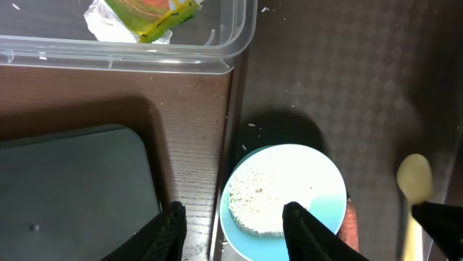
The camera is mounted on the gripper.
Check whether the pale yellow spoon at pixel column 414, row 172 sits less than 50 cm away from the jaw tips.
Yes
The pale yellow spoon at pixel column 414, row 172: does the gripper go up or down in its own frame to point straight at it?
Down
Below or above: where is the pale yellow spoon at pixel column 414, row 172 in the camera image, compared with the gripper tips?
Above
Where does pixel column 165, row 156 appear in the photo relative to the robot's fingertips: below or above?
Above
